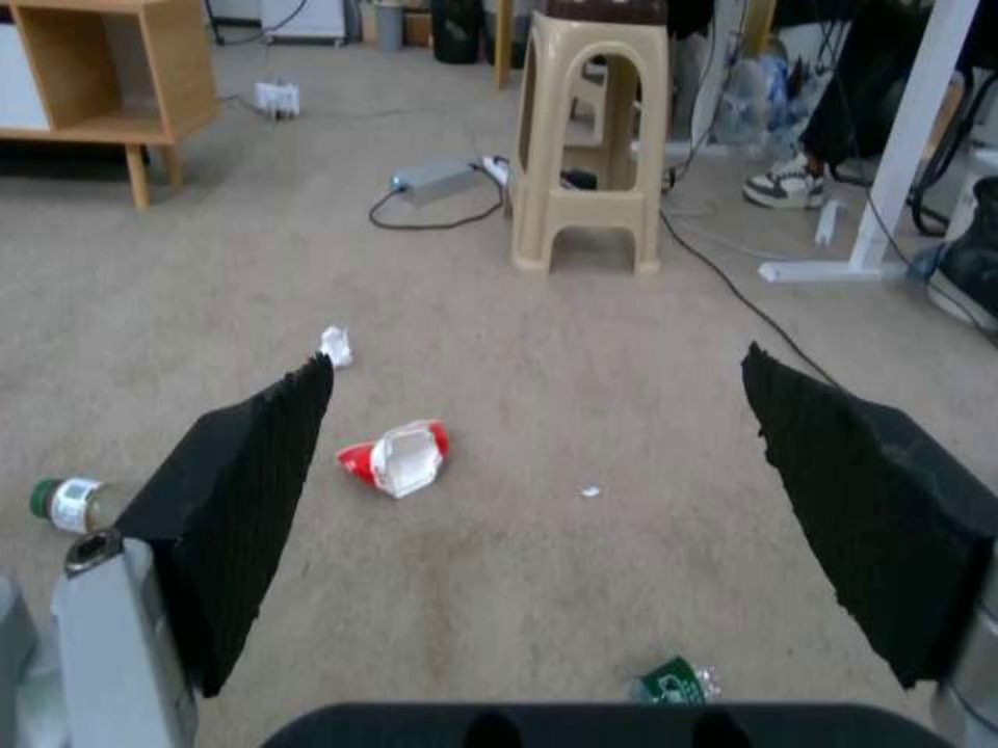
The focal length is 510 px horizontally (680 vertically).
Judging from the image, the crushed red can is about 13.2cm long.
